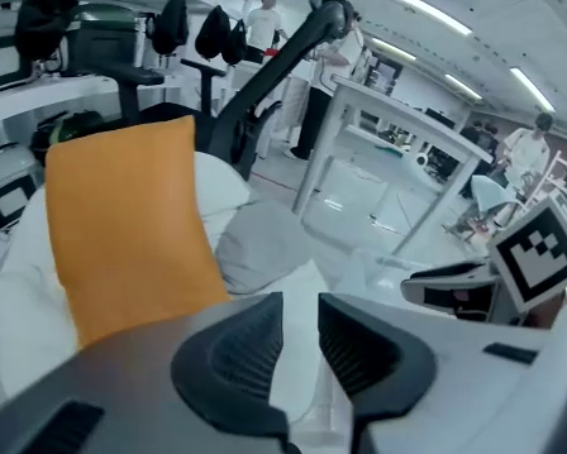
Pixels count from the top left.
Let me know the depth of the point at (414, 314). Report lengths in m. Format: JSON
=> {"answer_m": 0.075}
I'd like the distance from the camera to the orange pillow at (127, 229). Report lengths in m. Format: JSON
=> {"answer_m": 0.331}
